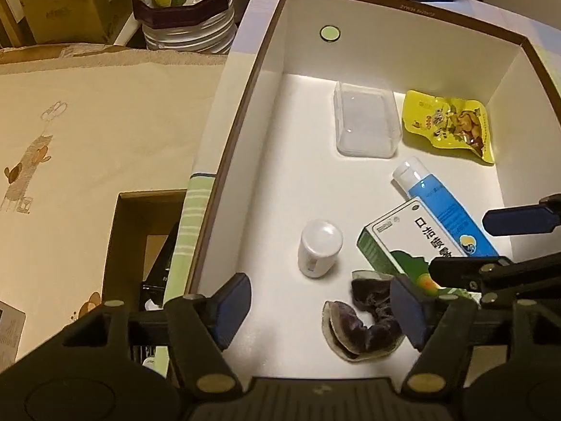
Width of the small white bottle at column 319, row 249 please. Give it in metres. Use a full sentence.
A grasp on the small white bottle at column 319, row 249 requires a jaw opening of about 0.026 m.
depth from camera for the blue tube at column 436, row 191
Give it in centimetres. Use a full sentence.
The blue tube at column 436, row 191 has a depth from the camera of 28.9 cm.
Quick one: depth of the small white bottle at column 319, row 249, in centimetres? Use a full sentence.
Looking through the camera, the small white bottle at column 319, row 249 is about 22.4 cm away.
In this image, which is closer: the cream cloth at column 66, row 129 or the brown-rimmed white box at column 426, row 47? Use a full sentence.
From the camera's viewpoint, the closer of the cream cloth at column 66, row 129 and the brown-rimmed white box at column 426, row 47 is the brown-rimmed white box.
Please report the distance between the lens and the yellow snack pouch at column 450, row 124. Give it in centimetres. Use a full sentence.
From the viewpoint of this photo, the yellow snack pouch at column 450, row 124 is 34.6 cm away.
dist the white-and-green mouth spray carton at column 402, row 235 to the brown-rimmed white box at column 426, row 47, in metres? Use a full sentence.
The segment joining the white-and-green mouth spray carton at column 402, row 235 and the brown-rimmed white box at column 426, row 47 has a length of 0.193 m.
